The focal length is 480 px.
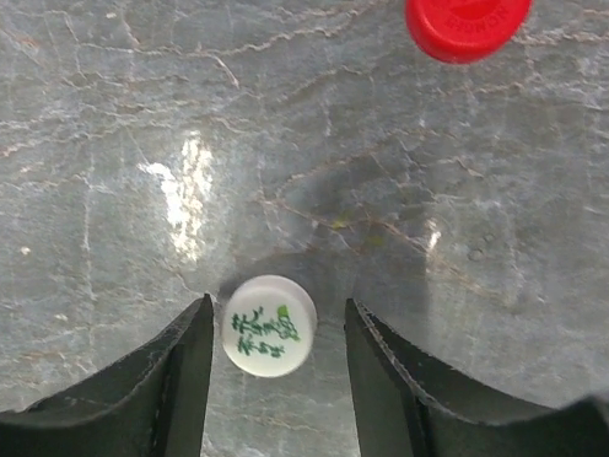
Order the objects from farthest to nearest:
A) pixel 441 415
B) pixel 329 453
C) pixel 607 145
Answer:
pixel 329 453, pixel 607 145, pixel 441 415

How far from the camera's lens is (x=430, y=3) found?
5.06 inches

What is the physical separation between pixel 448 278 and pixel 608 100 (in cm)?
6.6

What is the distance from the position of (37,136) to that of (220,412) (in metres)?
0.111

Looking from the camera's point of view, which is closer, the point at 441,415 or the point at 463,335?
the point at 441,415

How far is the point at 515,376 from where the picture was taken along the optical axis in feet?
0.496

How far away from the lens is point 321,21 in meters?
0.142

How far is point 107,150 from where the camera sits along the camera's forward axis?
0.153 meters

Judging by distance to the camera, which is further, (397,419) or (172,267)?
(172,267)

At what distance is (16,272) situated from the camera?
0.533ft

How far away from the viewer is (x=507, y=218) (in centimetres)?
14.5

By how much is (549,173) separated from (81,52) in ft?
0.482

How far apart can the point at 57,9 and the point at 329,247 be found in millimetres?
113

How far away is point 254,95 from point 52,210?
7.9cm

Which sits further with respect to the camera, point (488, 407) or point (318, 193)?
point (318, 193)

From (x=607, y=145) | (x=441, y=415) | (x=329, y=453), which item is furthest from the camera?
(x=329, y=453)

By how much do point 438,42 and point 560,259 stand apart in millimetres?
73

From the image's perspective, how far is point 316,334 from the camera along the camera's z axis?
0.510 feet

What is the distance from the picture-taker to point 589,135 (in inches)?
5.49

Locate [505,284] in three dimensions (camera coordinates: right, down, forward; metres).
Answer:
(0.061, 0.017, 0.147)

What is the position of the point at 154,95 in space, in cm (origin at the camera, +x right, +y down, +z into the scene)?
(-4.7, -4.2, 14.9)

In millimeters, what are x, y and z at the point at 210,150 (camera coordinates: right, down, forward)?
(-29, -24, 150)

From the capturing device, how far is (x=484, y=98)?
0.141 meters
